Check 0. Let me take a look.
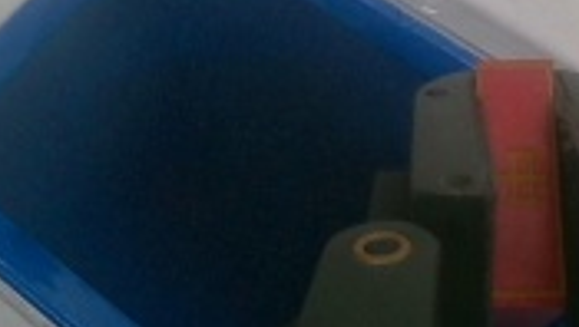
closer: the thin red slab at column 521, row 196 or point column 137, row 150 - the thin red slab at column 521, row 196
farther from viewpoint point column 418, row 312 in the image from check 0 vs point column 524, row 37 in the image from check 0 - point column 524, row 37 in the image from check 0
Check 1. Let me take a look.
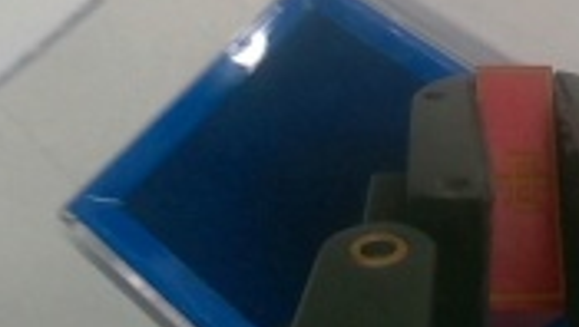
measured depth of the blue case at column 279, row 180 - 16.8 centimetres
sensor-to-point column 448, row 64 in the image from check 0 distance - 13.4 centimetres
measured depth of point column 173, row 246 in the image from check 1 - 16.8 centimetres
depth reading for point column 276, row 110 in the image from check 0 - 13.9 centimetres
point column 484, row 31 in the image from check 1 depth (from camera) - 18.8 centimetres
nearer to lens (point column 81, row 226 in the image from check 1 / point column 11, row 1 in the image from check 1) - point column 81, row 226 in the image from check 1
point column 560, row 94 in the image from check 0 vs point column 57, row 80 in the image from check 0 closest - point column 560, row 94 in the image from check 0
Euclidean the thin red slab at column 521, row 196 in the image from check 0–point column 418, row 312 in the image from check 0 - 3.5 centimetres
